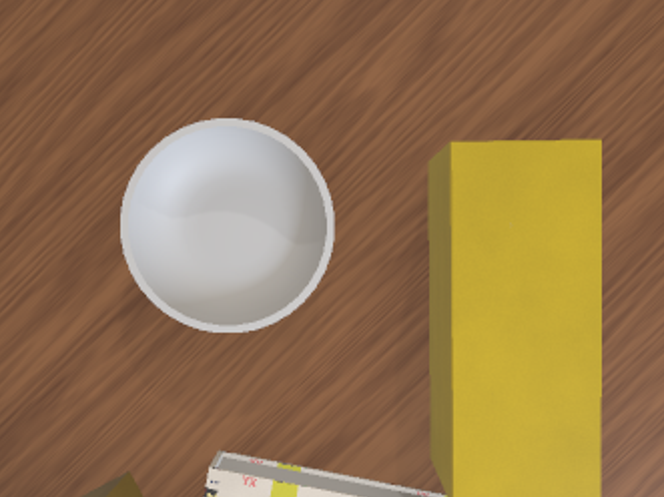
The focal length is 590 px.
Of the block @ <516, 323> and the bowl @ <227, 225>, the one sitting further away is the bowl.
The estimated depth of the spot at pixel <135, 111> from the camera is 24.5 cm.
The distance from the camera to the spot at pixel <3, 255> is 24.5 cm.
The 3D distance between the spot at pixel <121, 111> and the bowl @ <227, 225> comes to 6.5 cm.
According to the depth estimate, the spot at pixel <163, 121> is 24.5 cm from the camera.
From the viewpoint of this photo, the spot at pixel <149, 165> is 22.3 cm away.
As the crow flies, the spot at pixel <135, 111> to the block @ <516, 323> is 17.1 cm.
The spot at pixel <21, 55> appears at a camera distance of 24.5 cm.
